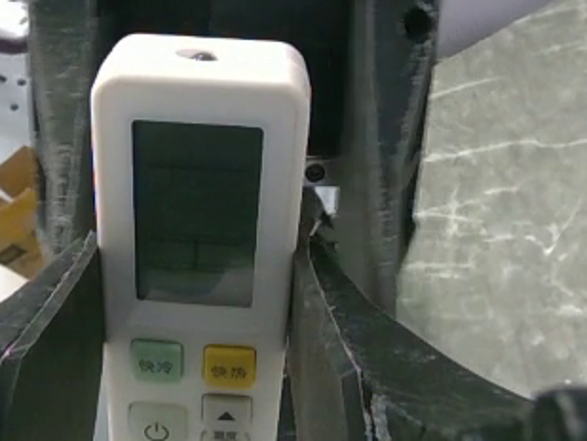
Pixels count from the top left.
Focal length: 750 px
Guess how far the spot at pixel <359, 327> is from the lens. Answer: Close to 9.7 cm.
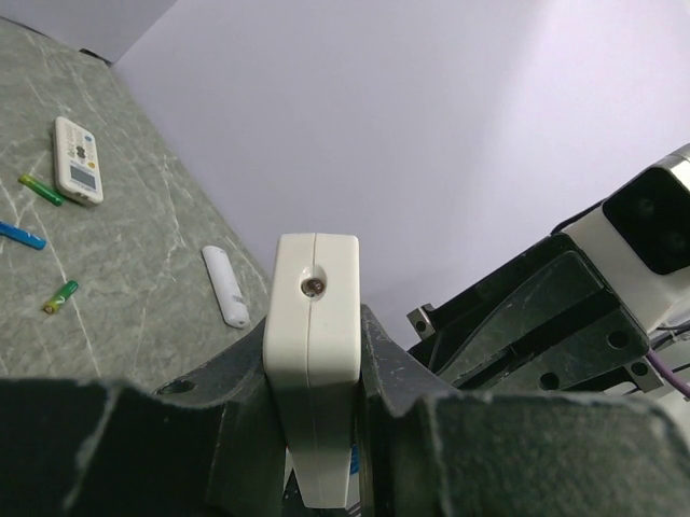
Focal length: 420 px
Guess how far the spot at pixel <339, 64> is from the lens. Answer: Close to 75.5 cm.
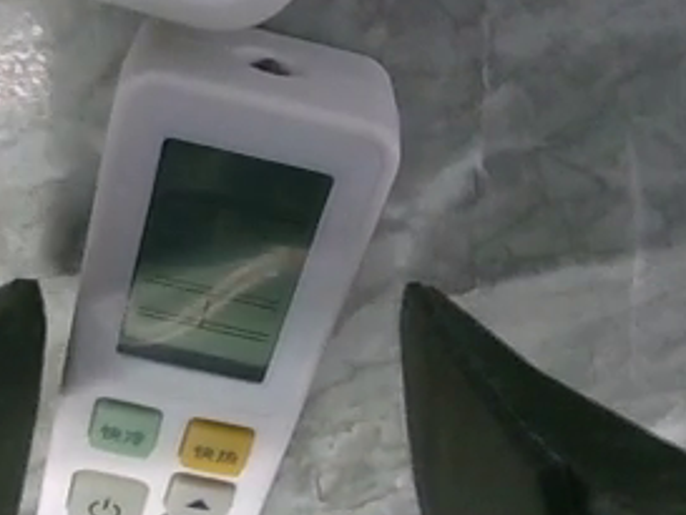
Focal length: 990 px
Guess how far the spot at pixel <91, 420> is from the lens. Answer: Close to 14.7 cm.
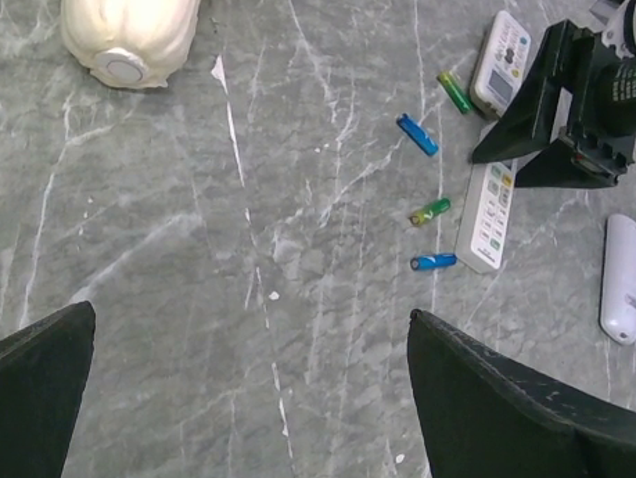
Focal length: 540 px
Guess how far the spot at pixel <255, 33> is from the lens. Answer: Close to 41.0 cm.
